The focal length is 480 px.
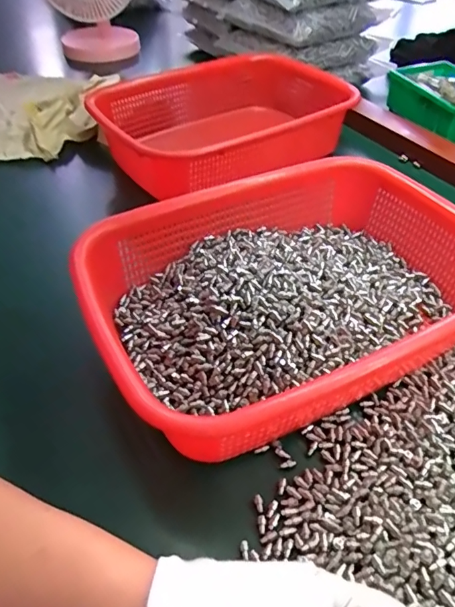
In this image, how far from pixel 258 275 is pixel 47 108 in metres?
0.45

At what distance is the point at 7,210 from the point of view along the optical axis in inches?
24.61

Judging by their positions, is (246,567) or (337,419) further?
(337,419)

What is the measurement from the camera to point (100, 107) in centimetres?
55.3

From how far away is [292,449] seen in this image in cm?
30.8

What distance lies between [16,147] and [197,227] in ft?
1.12

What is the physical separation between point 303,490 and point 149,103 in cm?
50.9

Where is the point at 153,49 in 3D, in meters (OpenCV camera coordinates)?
(-0.228, -0.779, 1.449)

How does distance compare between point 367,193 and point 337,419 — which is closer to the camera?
point 337,419

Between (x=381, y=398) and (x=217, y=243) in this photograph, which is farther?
(x=217, y=243)

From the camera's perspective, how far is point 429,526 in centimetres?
26.1

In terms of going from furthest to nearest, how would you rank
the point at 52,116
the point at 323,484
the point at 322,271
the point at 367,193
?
the point at 52,116 > the point at 367,193 > the point at 322,271 > the point at 323,484

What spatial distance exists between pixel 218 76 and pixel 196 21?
30.1 cm

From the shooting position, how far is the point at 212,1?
771mm

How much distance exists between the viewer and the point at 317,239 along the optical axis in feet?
1.44

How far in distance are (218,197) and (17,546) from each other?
278mm

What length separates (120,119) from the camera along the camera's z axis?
1.933ft

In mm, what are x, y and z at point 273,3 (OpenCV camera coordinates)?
(65, -420, 655)

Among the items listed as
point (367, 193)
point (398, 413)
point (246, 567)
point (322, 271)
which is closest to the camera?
point (246, 567)

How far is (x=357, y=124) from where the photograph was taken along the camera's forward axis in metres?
0.57

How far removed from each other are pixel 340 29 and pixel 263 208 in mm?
409

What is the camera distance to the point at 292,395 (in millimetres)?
248

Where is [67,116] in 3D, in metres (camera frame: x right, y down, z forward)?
(-0.218, -0.255, 0.649)
